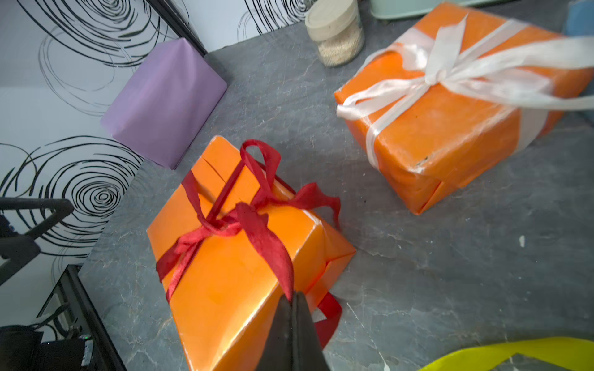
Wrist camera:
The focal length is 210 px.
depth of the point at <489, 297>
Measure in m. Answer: 0.17 meters.
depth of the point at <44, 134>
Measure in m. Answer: 0.50 meters.
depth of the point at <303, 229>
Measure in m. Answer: 0.15 meters.
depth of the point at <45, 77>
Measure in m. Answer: 0.49 meters.
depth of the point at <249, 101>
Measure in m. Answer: 0.45 meters.
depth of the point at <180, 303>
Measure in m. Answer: 0.17 meters.
